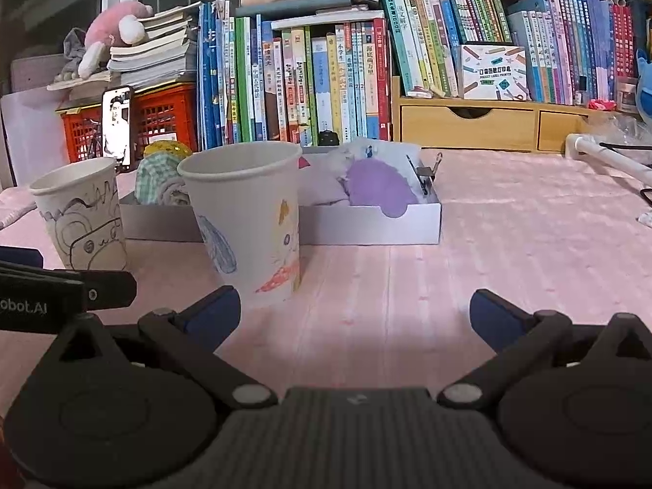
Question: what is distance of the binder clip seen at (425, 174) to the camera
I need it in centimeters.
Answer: 35 cm

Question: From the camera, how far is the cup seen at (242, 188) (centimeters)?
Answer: 18 cm

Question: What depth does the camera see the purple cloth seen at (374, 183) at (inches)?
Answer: 12 in

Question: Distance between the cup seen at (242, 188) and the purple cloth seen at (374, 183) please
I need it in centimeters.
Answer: 14 cm

